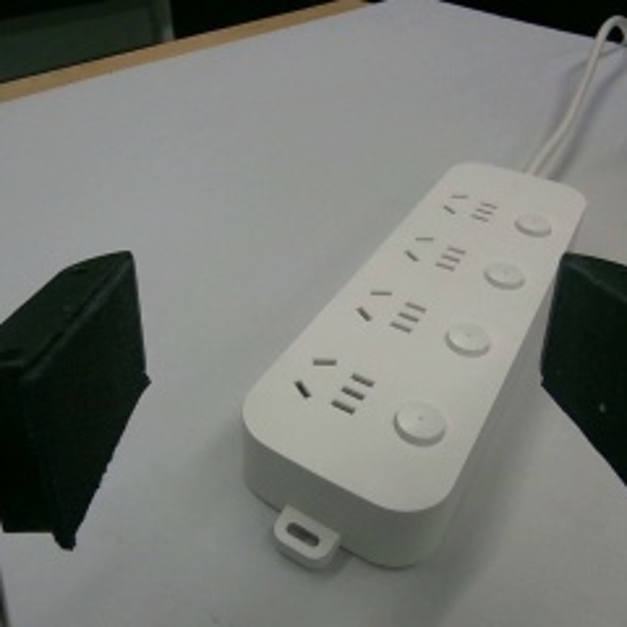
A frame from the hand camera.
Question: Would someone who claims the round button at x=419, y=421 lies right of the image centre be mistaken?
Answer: No

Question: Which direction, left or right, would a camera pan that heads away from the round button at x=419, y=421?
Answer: Left

